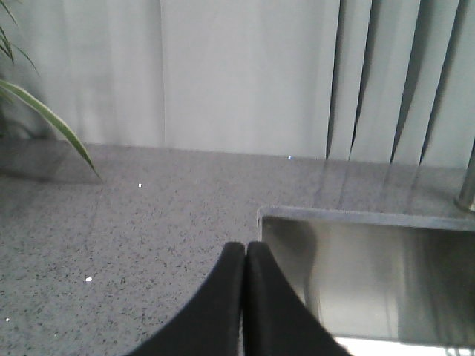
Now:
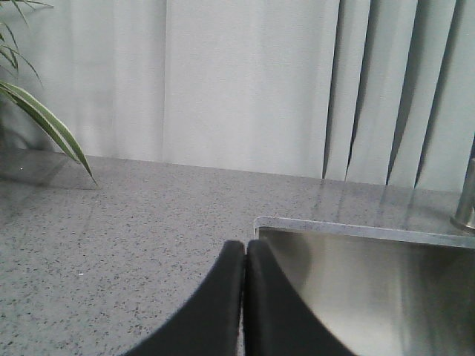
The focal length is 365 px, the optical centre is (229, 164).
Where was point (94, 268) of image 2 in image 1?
[101, 272]
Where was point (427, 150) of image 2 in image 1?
[434, 127]
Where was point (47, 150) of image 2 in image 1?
[50, 139]
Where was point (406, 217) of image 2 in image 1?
[409, 200]
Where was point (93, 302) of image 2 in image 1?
[101, 310]
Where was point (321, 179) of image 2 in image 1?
[325, 160]
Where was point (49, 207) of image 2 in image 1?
[54, 205]
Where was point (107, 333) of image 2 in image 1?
[115, 342]
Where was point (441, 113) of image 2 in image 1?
[448, 89]
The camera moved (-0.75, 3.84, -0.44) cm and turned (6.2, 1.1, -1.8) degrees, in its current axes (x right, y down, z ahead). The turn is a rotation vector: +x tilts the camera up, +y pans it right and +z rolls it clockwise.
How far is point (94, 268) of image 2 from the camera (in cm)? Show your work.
In image 1: (101, 272)
Lens distortion: small
With the camera's turn undone = (101, 272) rotated by (-6.2, -1.1, 1.8) degrees = (84, 313)
Parallax in y = 313 − 268 = 45 px
Pixels from centre = 313 − 164 = 149 px
Depth = (focal length × move down − pixels from centre × move ahead) ÷ parallax = (365 × 3.84 − 149 × (-0.44)) ÷ 45 = (1401.6 − (-65.56)) ÷ 45 = 1467.16 ÷ 45 = 32.6 cm
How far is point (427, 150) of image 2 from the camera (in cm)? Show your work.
In image 1: (434, 127)
Lens distortion: small
With the camera's turn undone = (434, 127) rotated by (-6.2, -1.1, 1.8) degrees = (424, 173)
Parallax in y = 173 − 150 = 23 px
Pixels from centre = 173 − 164 = 9 px
Depth = (focal length × move down − pixels from centre × move ahead) ÷ parallax = (365 × 3.84 − 9 × (-0.44)) ÷ 23 = (1401.6 − (-3.96)) ÷ 23 = 1405.56 ÷ 23 = 61.1 cm
